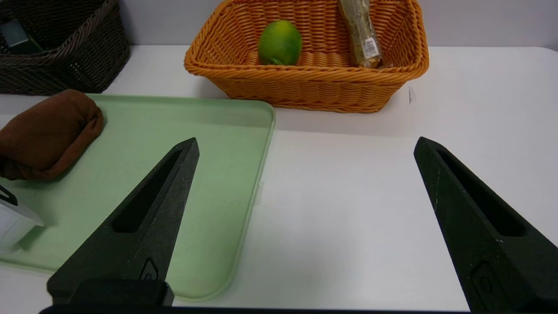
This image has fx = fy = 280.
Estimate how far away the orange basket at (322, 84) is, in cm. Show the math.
Real size ~ 29.3 cm
Opposite edges: (185, 56), (428, 56)
Apparent size = 428 - 185 = 243 px
Distance = focal length * real size / apparent size = 280 * 29.3 / 243 = 33.8 cm
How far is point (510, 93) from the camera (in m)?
0.392
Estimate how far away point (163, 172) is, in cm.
9.7
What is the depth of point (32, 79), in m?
0.440
